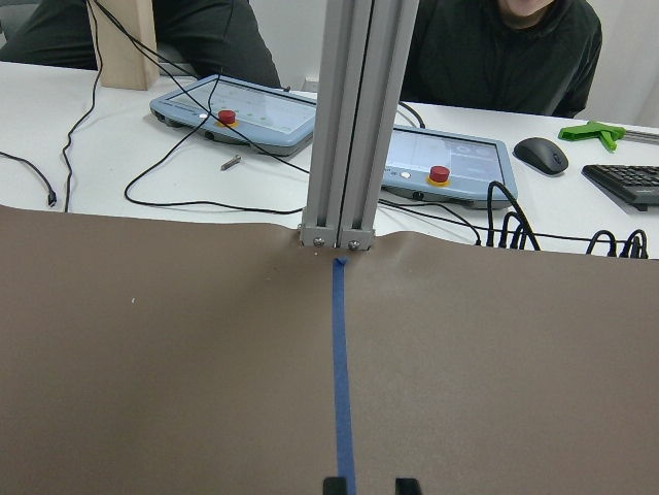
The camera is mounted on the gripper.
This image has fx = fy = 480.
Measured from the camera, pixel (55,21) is 1123 mm away.
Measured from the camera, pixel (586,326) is 404 mm away.
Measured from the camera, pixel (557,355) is 374 mm away.
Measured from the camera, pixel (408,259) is 446 mm away.
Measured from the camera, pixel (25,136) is 777 mm away.
